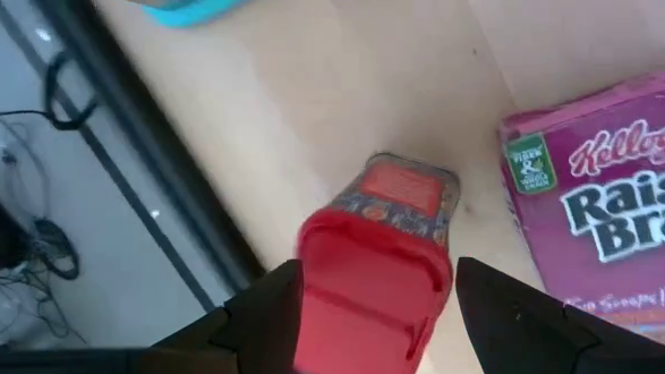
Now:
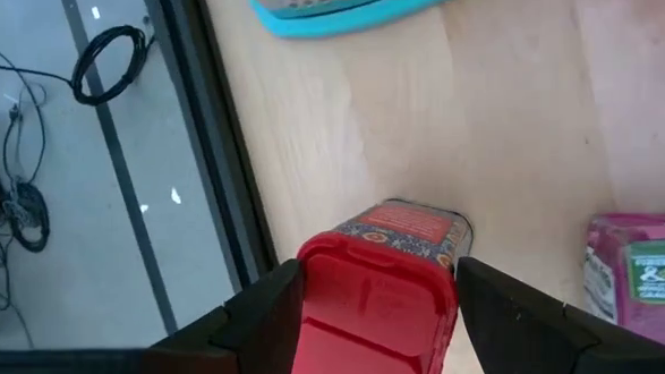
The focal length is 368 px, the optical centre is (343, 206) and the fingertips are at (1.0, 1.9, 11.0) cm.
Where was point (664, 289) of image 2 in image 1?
[541, 178]
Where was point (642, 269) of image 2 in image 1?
[521, 164]
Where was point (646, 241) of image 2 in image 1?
[518, 139]
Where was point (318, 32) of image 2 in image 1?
[203, 15]
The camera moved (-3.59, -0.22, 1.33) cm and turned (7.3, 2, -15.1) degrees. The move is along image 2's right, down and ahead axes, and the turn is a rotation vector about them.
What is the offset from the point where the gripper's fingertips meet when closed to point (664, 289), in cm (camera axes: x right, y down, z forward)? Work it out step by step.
In image 1: (541, 178)
Lens distortion: small
Without the rotation = (541, 178) rotated by (-7.3, -2, 15.1) degrees = (521, 275)
Parallax in x = 521 − 664 = -143 px
Pixels from centre = 521 − 343 = 178 px
Depth = (focal length × move right − pixels from centre × move ahead) ÷ parallax = (368 × (-3.59) − 178 × 1.33) ÷ (-143) = (-1321.12 − 236.74) ÷ (-143) = -1557.86 ÷ (-143) = 10.9 cm
Right of the camera = (x − centre x) × depth ÷ focal length = (664 − 343) × 10.9 ÷ 368 = 9.5 cm
Down from the camera = (y − centre y) × depth ÷ focal length = (289 − 206) × 10.9 ÷ 368 = 2.5 cm
Offset = (right, down, depth) − fingertips = (9.5, 2.5, 10.9) − (1.0, 1.9, 11.0) = (8.5, 0.6, -0.1) cm
Between the fingers? no
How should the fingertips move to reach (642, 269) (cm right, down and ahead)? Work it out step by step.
In image 1: (521, 164)
Lens distortion: small
Without the rotation = (521, 164) rotated by (-7.3, -2, 15.1) degrees = (504, 256)
Parallax in x = 504 − 642 = -138 px
Pixels from centre = 504 − 343 = 161 px
Depth = (focal length × move right − pixels from centre × move ahead) ÷ parallax = (368 × (-3.59) − 161 × 1.33) ÷ (-138) = (-1321.12 − 214.13) ÷ (-138) = -1535.25 ÷ (-138) = 11.1 cm
Right of the camera ≈ 9.2 cm
Down from the camera ≈ 1.9 cm
Offset = (right, down, depth) − fingertips = (9.2, 1.9, 11.1) − (1.0, 1.9, 11.0) = (8.2, 0.0, 0.1) cm
Between the fingers? no
